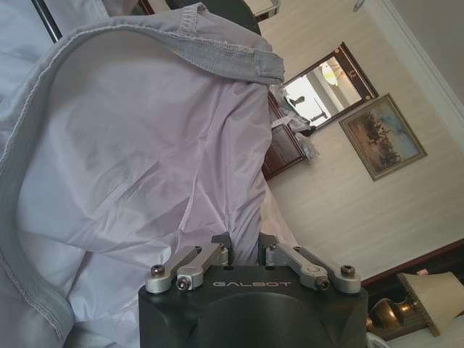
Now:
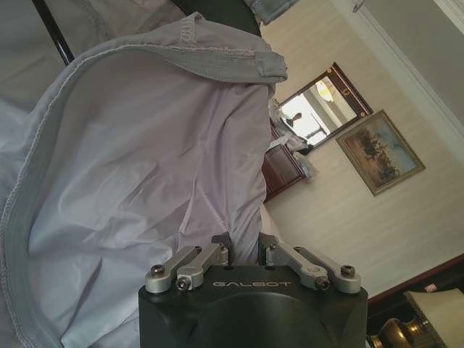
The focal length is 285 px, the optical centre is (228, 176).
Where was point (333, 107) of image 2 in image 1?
[336, 91]
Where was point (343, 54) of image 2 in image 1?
[352, 33]
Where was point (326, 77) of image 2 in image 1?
[333, 57]
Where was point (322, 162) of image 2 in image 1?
[324, 144]
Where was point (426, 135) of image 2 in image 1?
[431, 122]
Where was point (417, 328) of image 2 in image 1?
[408, 308]
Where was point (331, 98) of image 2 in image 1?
[335, 82]
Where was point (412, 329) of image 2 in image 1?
[403, 309]
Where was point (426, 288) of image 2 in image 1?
[418, 272]
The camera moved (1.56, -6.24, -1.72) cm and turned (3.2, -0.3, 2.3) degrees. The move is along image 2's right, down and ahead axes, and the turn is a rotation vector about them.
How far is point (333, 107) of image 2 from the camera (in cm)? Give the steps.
In image 1: (336, 91)
Lens distortion: small
With the camera's turn undone = (336, 91) rotated by (-3.2, 0.3, -2.3) degrees = (333, 104)
Disparity in y = 104 - 107 = -3 px, too small to triangulate
Depth ≈ 340.9 cm
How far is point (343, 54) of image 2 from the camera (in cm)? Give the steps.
In image 1: (352, 33)
Lens distortion: small
With the camera's turn undone = (352, 33) rotated by (-3.2, 0.3, -2.3) degrees = (345, 47)
Disparity in y = 47 - 54 = -7 px, too small to triangulate
Depth ≈ 342.8 cm
